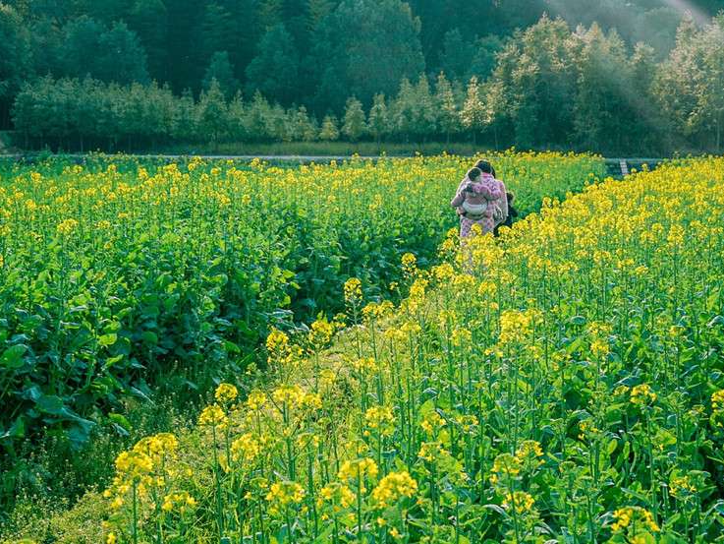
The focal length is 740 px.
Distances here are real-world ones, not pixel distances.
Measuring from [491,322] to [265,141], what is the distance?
145 ft

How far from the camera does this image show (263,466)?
3.91 metres

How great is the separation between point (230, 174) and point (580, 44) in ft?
126

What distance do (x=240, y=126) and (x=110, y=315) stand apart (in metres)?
40.8

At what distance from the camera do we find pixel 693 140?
46.1 m

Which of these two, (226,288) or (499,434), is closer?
(499,434)

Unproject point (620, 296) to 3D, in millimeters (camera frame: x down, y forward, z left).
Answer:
(203, 6156, -2137)

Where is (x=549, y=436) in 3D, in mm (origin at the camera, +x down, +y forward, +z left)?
(984, 4461, -1125)

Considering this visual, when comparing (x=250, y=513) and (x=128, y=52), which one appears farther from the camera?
(x=128, y=52)

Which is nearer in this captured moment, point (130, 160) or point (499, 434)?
point (499, 434)

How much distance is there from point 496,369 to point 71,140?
5114 cm

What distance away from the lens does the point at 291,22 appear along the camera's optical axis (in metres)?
76.9

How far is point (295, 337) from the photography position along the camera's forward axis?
838 cm

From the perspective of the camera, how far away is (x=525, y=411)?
3938 millimetres

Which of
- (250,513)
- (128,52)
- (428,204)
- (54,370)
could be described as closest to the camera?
(250,513)

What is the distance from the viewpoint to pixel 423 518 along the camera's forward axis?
11.2ft

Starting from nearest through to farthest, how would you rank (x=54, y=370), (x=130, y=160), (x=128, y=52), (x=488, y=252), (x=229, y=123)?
(x=54, y=370) → (x=488, y=252) → (x=130, y=160) → (x=229, y=123) → (x=128, y=52)

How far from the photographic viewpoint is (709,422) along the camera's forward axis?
4632 mm

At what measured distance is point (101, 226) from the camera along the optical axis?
25.4 feet

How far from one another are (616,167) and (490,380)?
31.2 m

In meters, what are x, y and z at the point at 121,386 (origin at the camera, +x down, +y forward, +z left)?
(0.96, 6.23, 2.02)

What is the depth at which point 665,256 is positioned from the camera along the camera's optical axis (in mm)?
7377

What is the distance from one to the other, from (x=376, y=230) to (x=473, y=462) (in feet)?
24.5
